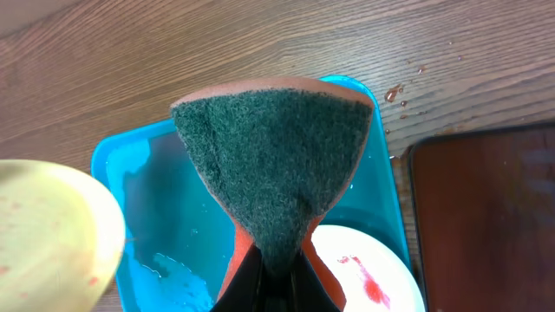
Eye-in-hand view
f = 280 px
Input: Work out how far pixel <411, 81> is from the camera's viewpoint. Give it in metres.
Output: 0.300 m
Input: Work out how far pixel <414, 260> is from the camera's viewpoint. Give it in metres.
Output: 0.313 m
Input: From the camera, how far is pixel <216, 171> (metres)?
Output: 0.080 m
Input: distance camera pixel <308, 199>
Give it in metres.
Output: 0.079 m
